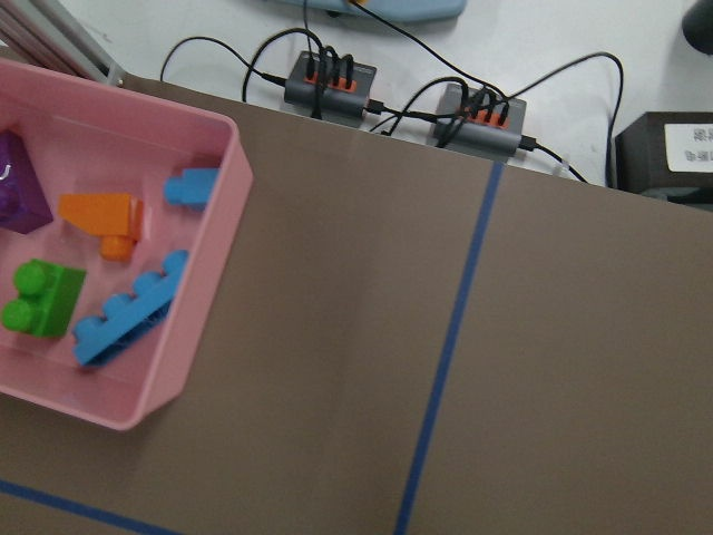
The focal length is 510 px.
With the spot at column 76, row 397 as zero, what's the depth of the spot at column 383, row 151?
9 cm
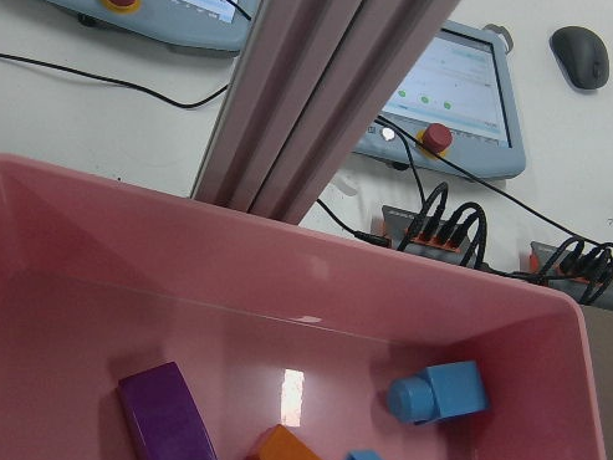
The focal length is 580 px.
With the spot at column 410, row 152 as zero, what's the depth of the spot at column 566, row 32?
23 cm
